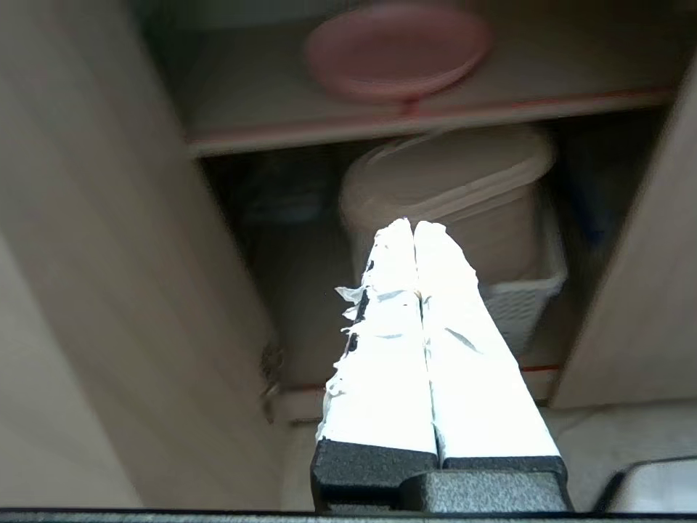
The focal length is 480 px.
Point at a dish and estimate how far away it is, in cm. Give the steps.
Pixel: (398, 49)
Opposite edges: (305, 52), (487, 52)
Apparent size = 487 - 305 = 182 px
True size ≈ 19.9 cm
Depth = focal length * true size / apparent size = 480 * 19.9 / 182 = 52.5 cm
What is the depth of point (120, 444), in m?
0.323
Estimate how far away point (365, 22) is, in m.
0.584
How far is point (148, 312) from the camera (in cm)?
36.2
